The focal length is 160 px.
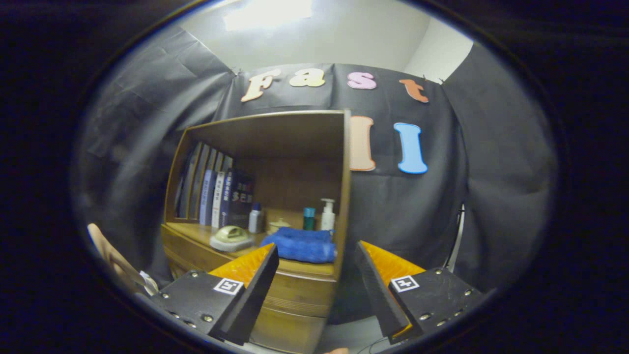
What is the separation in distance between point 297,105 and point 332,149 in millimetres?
452

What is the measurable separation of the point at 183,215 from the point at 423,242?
1.253m

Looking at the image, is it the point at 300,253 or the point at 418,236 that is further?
the point at 418,236

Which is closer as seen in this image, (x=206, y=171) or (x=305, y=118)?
(x=305, y=118)

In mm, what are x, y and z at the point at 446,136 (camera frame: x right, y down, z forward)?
(719, -301, 647)

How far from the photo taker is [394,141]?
69.3 cm

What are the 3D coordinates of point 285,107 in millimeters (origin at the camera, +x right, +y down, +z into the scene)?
(-184, -484, 790)

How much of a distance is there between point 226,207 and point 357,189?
53.2 cm

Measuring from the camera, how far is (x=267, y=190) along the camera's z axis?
0.675 m

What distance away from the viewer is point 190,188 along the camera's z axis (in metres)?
0.458

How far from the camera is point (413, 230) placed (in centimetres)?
60.5

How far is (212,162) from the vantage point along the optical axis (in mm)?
576

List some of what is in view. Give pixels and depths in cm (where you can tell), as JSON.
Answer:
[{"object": "folded blue towel", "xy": [302, 244], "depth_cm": 33.6}, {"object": "small cream jar", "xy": [278, 225]}, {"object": "wooden cabinet", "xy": [300, 290], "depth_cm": 24.0}, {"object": "pump bottle", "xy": [328, 215], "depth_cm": 54.2}, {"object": "wooden top panel", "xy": [275, 130], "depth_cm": 43.5}]

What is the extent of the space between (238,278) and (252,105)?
3.423ft

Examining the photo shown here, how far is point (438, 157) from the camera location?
25.40 inches

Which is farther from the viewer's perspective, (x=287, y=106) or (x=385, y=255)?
(x=287, y=106)

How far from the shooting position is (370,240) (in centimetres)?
62.3

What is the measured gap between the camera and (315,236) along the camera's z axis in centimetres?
41.2
